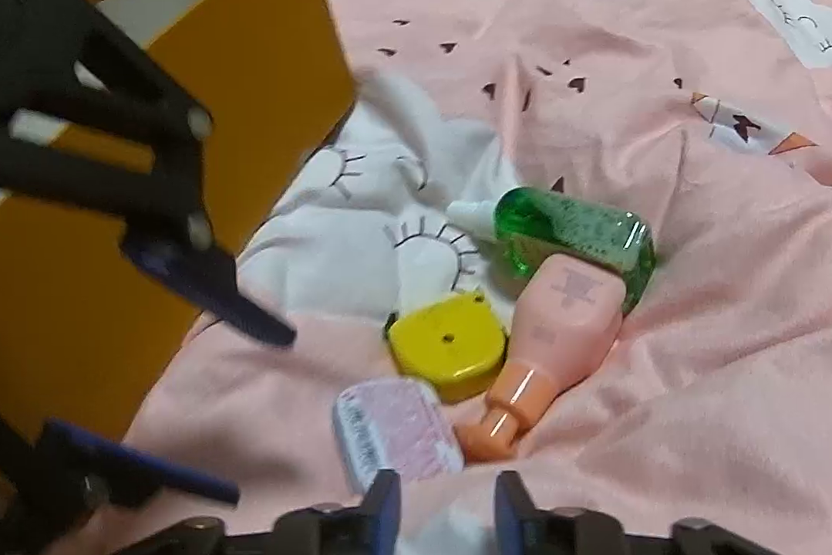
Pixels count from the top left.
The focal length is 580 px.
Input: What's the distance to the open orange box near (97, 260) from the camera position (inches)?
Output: 7.7 inches or so.
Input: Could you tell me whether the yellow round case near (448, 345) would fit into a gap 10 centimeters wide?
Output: Yes
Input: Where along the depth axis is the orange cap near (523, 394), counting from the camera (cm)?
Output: The orange cap near (523, 394) sits about 24.7 centimeters away.
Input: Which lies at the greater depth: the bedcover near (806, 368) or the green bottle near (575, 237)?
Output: The green bottle, it's more distant.
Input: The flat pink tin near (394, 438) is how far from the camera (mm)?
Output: Somewhere near 240 millimeters.
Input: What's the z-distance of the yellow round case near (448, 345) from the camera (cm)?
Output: Its depth is about 27.4 centimeters.
